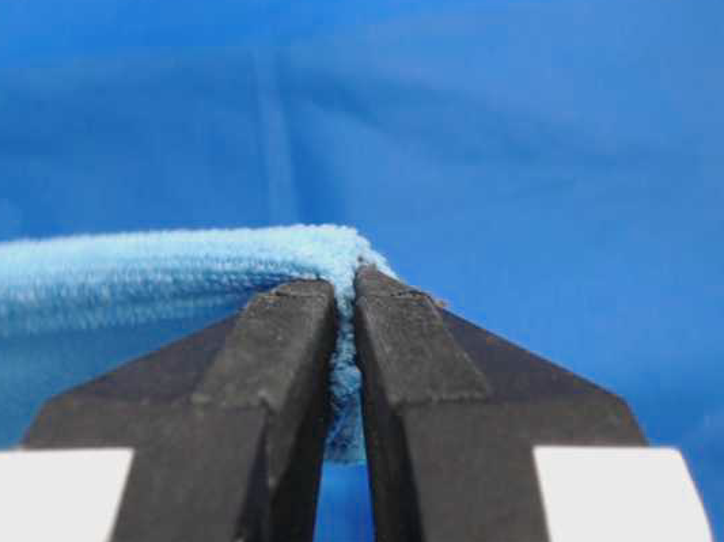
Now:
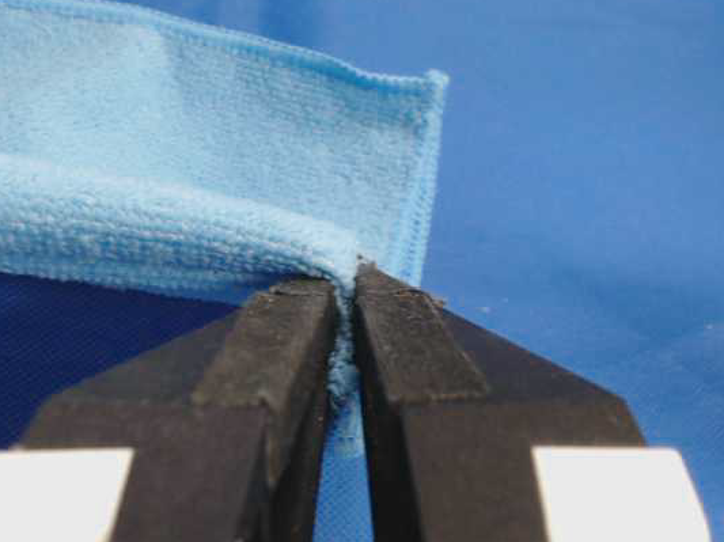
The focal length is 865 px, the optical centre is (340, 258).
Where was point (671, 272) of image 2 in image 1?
[659, 366]
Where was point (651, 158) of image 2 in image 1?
[625, 273]
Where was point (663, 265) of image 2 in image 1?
[651, 362]
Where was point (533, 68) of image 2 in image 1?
[514, 228]
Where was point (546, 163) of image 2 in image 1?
[540, 305]
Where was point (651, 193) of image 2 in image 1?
[631, 303]
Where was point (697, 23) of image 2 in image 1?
[645, 142]
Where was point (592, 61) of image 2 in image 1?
[562, 206]
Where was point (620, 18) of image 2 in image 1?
[578, 160]
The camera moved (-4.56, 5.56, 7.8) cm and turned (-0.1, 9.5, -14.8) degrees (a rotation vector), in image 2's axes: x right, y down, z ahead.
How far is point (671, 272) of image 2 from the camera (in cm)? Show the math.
In image 1: (659, 366)
Lens distortion: small
Without the rotation = (659, 366) rotated by (0.1, -9.5, 14.8) degrees = (470, 417)
Shift in x = 470 - 671 = -201 px
Pixels from centre = 470 - 340 = 130 px
Depth = (focal length × move right - pixels from centre × move ahead) / shift = (865 × (-4.56) - 130 × 7.8) / (-201) = (-3944.4 - 1014) / (-201) = -4958.4 / (-201) = 24.7 cm
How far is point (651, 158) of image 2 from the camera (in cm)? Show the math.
In image 1: (625, 273)
Lens distortion: small
Without the rotation = (625, 273) rotated by (0.1, -9.5, 14.8) degrees = (462, 322)
Shift in x = 462 - 651 = -189 px
Pixels from centre = 462 - 340 = 122 px
Depth = (focal length × move right - pixels from centre × move ahead) / shift = (865 × (-4.56) - 122 × 7.8) / (-189) = (-3944.4 - 951.6) / (-189) = -4896 / (-189) = 25.9 cm
